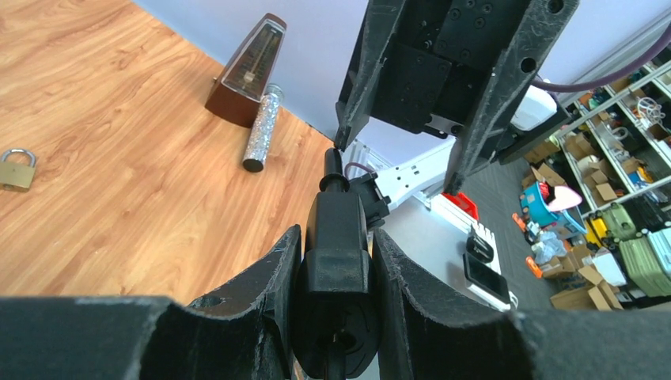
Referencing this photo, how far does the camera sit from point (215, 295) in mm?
76

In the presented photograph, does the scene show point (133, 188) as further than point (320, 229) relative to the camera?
Yes

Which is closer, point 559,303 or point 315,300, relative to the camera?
point 315,300

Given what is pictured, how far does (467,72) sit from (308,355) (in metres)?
0.183

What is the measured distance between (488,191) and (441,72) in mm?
3439

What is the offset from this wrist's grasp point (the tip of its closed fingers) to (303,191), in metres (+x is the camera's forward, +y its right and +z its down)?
(0.529, -0.074, -0.020)

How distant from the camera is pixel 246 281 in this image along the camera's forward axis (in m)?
0.087

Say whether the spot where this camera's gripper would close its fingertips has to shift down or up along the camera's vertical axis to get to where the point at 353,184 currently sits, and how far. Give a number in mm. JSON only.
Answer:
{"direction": "up", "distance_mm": 31}

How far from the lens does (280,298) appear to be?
7.5cm

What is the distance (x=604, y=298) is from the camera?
2717 millimetres

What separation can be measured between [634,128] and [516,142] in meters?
4.759

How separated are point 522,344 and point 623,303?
14.278 ft

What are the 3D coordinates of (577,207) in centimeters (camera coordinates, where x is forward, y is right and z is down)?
(370.5, 257.4, 16.0)

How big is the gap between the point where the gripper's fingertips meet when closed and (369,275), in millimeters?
49

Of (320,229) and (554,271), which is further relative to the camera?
(554,271)

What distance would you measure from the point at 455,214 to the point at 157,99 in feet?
2.610

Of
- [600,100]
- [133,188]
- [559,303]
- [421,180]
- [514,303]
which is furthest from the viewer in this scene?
[600,100]

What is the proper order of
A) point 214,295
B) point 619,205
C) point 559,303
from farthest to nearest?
1. point 619,205
2. point 559,303
3. point 214,295

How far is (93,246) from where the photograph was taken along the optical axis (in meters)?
0.415

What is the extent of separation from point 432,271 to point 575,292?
109.14 inches

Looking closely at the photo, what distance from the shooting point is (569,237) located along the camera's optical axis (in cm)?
352.7

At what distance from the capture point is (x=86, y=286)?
1.280ft

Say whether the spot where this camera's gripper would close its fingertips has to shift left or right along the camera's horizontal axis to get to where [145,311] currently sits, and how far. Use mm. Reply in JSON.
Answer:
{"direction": "left", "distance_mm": 18}

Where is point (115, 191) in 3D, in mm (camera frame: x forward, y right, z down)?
(465, -311, -3)

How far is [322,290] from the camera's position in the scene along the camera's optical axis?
3.80 inches

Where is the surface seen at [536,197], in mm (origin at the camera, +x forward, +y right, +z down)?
(3582, 2047, 46)

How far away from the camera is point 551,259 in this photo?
309.4 cm
